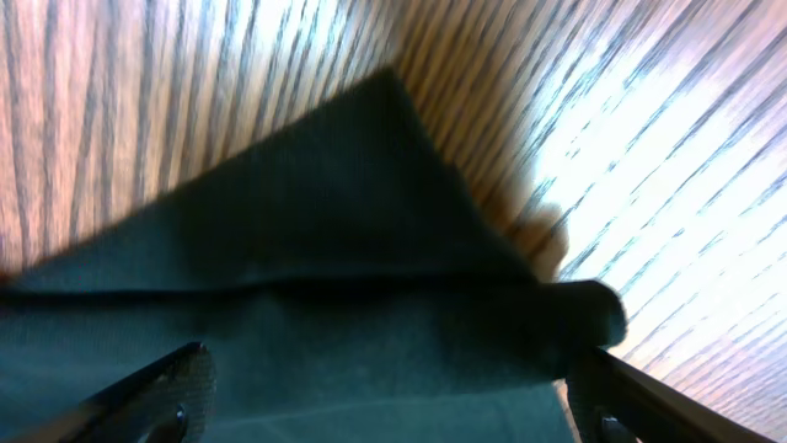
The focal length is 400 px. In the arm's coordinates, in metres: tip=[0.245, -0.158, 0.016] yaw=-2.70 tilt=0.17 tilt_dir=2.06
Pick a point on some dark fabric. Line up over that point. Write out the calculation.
Dark fabric: pixel (321, 262)
Going straight down, the gripper lands at: (389, 345)
Gap right in the image ≈ -0.017 m
Gap up in the image ≈ 0.015 m
Image right, in the arm's axes = (cos(yaw), sin(yaw)) = (cos(-2.70), sin(-2.70)) = (-0.904, -0.427)
Image up, in the arm's axes = (-sin(yaw), cos(yaw)) = (0.427, -0.904)
Move = gap right · image right + gap up · image up = -0.017 · (-0.904, -0.427) + 0.015 · (0.427, -0.904) = (0.022, -0.006) m
Target = tip + move = (0.245, -0.158) + (0.022, -0.006) = (0.267, -0.164) m
Distance to move = √(0.022² + (-0.006)²) = 0.023 m
Lined up already (within 0.02 m)? 0.023 ≥ 0.02, so no
